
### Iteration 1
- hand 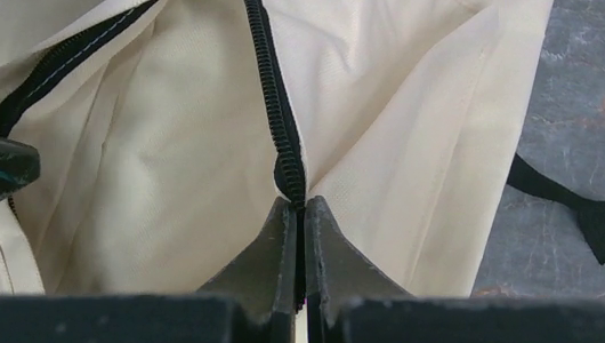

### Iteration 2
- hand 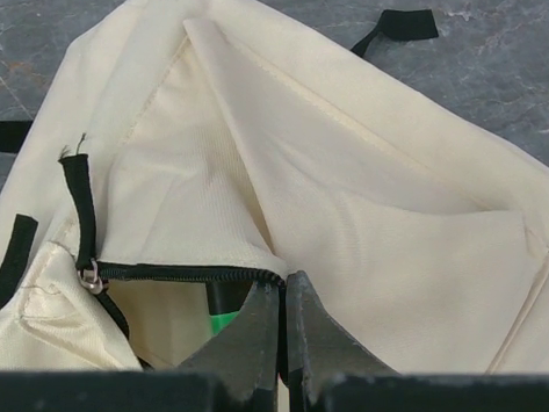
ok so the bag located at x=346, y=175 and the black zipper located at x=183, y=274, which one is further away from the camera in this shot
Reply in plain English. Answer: In terms of distance to the camera, between the bag located at x=346, y=175 and the black zipper located at x=183, y=274 the larger belongs to the bag.
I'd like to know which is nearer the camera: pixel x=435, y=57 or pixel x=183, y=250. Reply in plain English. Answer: Comparing how far pixel x=435, y=57 and pixel x=183, y=250 are from the camera, the nearer is pixel x=183, y=250.
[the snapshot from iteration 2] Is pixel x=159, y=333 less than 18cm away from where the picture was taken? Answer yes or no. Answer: No.
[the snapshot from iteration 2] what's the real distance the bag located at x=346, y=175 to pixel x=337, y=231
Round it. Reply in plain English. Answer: From the bag located at x=346, y=175 to pixel x=337, y=231 it is 3cm.
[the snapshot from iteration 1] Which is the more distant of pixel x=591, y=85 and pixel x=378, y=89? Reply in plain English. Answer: As for pixel x=591, y=85 and pixel x=378, y=89, the farther away is pixel x=591, y=85.
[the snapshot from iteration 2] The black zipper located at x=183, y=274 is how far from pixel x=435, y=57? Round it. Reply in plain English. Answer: Measured in 3D, the distance from pixel x=435, y=57 to the black zipper located at x=183, y=274 is 32cm.
